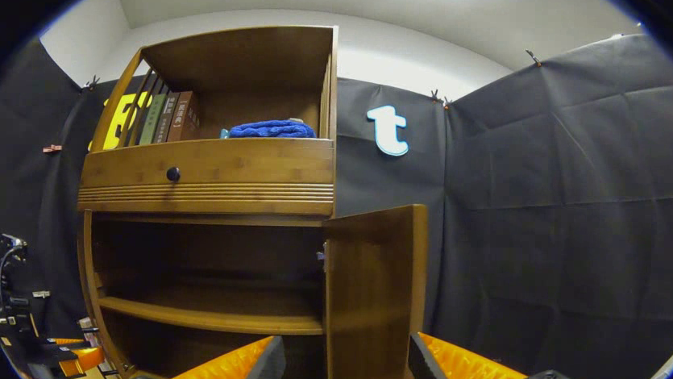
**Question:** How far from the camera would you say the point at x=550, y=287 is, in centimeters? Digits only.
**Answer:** 54.2

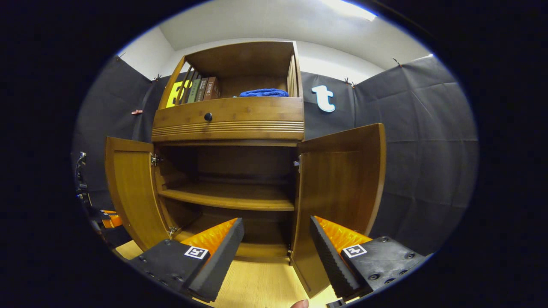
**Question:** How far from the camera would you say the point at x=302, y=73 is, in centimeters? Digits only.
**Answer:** 103.6

